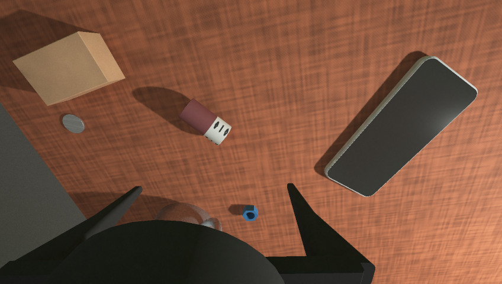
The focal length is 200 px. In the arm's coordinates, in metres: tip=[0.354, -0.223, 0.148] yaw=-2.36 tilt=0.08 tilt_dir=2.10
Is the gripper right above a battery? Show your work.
Battery: at (205, 122)
Spot straight below the gripper: (232, 124)
Gap right in the image ≈ -0.025 m
Gap up in the image ≈ 0.012 m
Image right, in the arm's axes = (cos(yaw), sin(yaw)) = (cos(-2.36), sin(-2.36)) = (-0.710, -0.704)
Image up, in the arm's axes = (-sin(yaw), cos(yaw)) = (0.704, -0.710)
Move = gap right × image right + gap up × image up = -0.025 × (-0.710, -0.704) + 0.012 × (0.704, -0.710) = (0.026, 0.009) m
Goal = tip + move = (0.354, -0.223) + (0.026, 0.009) = (0.380, -0.214) m
Distance to move = √(0.026² + 0.009²) = 0.028 m
Lined up (within 0.02 m)? 0.028 ≥ 0.02, so no
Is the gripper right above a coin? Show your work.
Coin: at (73, 123)
Spot straight below the gripper: (232, 124)
Gap right in the image ≈ -0.183 m
Gap up in the image ≈ 0.004 m
Image right, in the arm's axes = (cos(yaw), sin(yaw)) = (cos(-2.36), sin(-2.36)) = (-0.710, -0.704)
Image up, in the arm's axes = (-sin(yaw), cos(yaw)) = (0.704, -0.710)
Move = gap right × image right + gap up × image up = -0.183 × (-0.710, -0.704) + 0.004 × (0.704, -0.710) = (0.133, 0.126) m
Goal = tip + move = (0.354, -0.223) + (0.133, 0.126) = (0.487, -0.097) m
Distance to move = √(0.133² + 0.126²) = 0.183 m
Lined up (within 0.02 m)? 0.183 ≥ 0.02, so no
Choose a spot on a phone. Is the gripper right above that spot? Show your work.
Phone: at (401, 126)
Spot straight below the gripper: (232, 124)
Gap right in the image ≈ 0.186 m
Gap up in the image ≈ -0.001 m
Image right, in the arm's axes = (cos(yaw), sin(yaw)) = (cos(-2.36), sin(-2.36)) = (-0.710, -0.704)
Image up, in the arm's axes = (-sin(yaw), cos(yaw)) = (0.704, -0.710)
Move = gap right × image right + gap up × image up = 0.186 × (-0.710, -0.704) + (-0.001) × (0.704, -0.710) = (-0.133, -0.130) m
Goal = tip + move = (0.354, -0.223) + (-0.133, -0.130) = (0.221, -0.353) m
Distance to move = √((-0.133)² + (-0.130)²) = 0.186 m
Lined up (within 0.02 m)? 0.186 ≥ 0.02, so no
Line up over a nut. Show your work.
Nut: at (250, 215)
Spot straight below the gripper: (232, 124)
Gap right in the image ≈ 0.017 m
Gap up in the image ≈ -0.137 m
Image right, in the arm's axes = (cos(yaw), sin(yaw)) = (cos(-2.36), sin(-2.36)) = (-0.710, -0.704)
Image up, in the arm's axes = (-sin(yaw), cos(yaw)) = (0.704, -0.710)
Move = gap right × image right + gap up × image up = 0.017 × (-0.710, -0.704) + (-0.137) × (0.704, -0.710) = (-0.109, 0.085) m
Goal = tip + move = (0.354, -0.223) + (-0.109, 0.085) = (0.245, -0.138) m
Distance to move = √((-0.109)² + 0.085²) = 0.138 m
Already lined up (within 0.02 m)? 0.138 ≥ 0.02, so no
